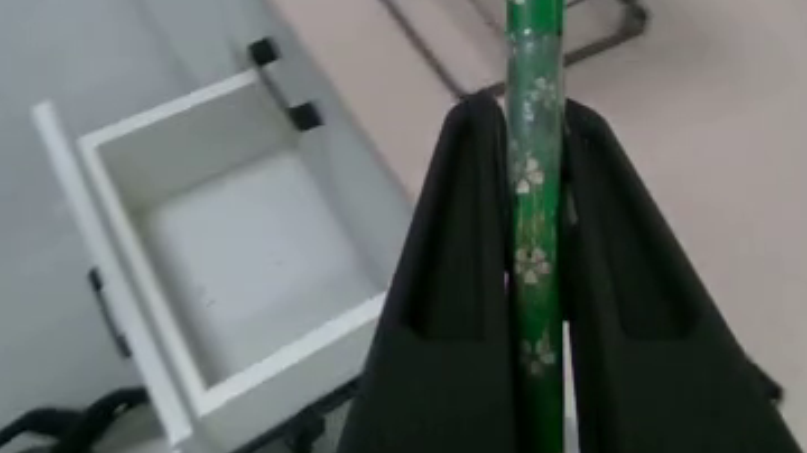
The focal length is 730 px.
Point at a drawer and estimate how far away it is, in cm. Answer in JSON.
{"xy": [236, 198], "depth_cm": 86.1}
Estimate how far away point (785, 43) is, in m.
0.513
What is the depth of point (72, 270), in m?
1.191
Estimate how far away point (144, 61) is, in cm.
140.2
